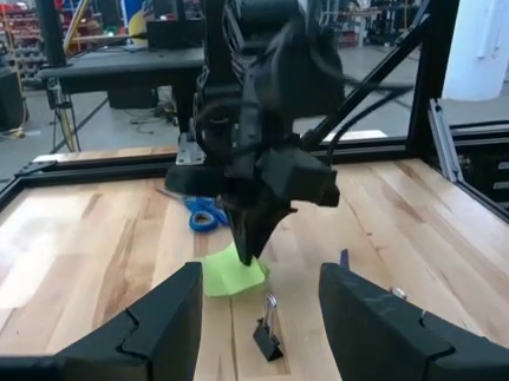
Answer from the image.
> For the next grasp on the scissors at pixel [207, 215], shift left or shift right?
left
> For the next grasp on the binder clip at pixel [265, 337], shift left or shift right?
right
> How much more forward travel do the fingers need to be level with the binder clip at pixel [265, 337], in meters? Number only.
0.19
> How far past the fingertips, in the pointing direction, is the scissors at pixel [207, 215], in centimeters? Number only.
42
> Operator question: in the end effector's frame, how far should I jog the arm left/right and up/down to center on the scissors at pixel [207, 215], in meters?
left: 0.04 / down: 0.13
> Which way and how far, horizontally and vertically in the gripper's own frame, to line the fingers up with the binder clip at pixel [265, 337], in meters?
right: 0.02 / down: 0.17
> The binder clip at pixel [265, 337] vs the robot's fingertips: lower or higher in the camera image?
lower
